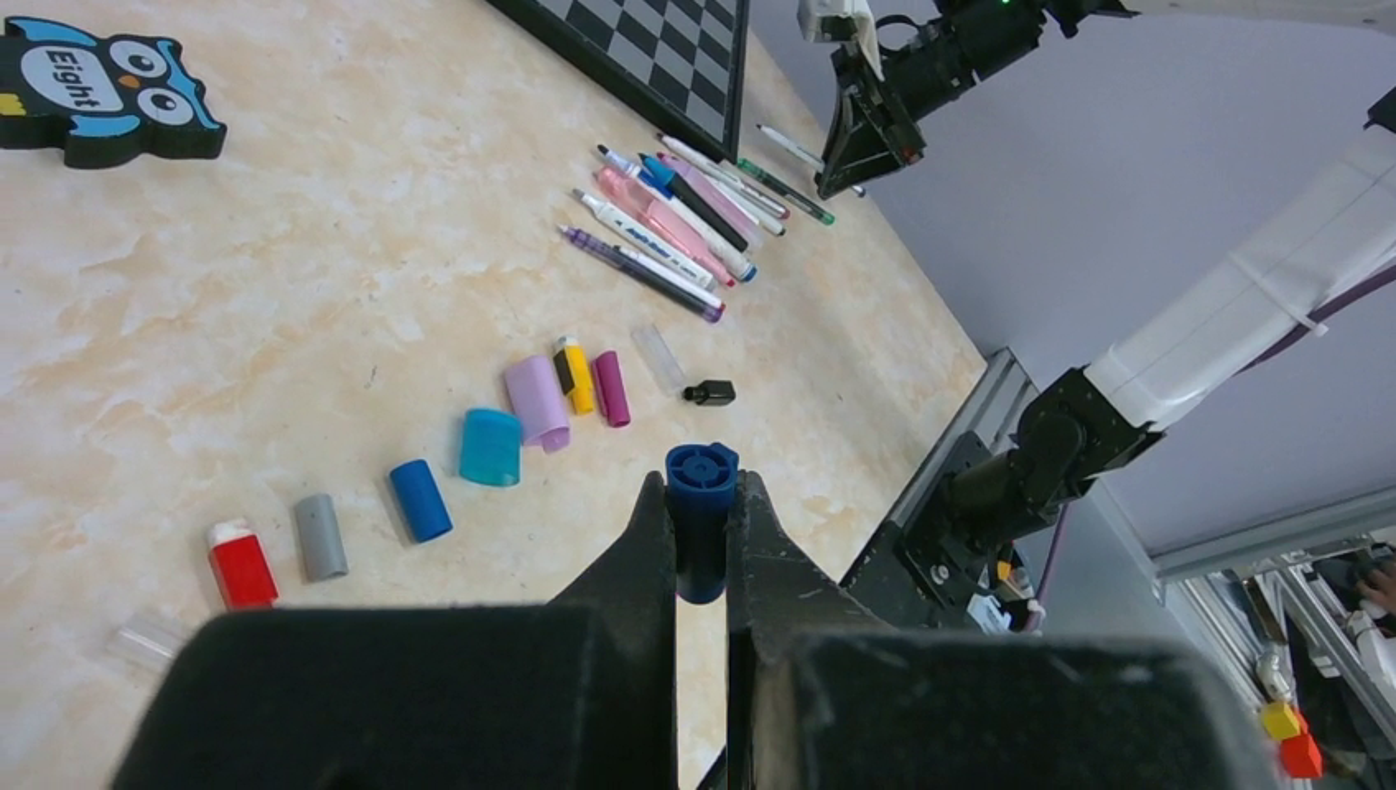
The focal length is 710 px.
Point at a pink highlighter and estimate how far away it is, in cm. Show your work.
Position in the image: (623, 190)
Edge pixels: (597, 171), (726, 268)
Apparent size = √((726 − 597)² + (268 − 171)²) = 161 px
Real size ≈ 10.8 cm
Distance = focal length × real size ÷ apparent size = 710 × 10.8 ÷ 161 = 47.6 cm
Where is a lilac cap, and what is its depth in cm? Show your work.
Position in the image: (530, 379)
Edge pixels: (525, 361), (553, 451)
Apparent size = √((553 − 525)² + (451 − 361)²) = 94 px
Real size ≈ 4.5 cm
Distance = focal length × real size ÷ apparent size = 710 × 4.5 ÷ 94 = 34.0 cm
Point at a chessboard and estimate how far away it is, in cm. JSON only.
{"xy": [656, 48], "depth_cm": 55.5}
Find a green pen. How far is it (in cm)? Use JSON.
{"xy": [753, 171], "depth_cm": 60.0}
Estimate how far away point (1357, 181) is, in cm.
37.9
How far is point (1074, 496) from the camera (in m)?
0.486
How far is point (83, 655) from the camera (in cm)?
20.7
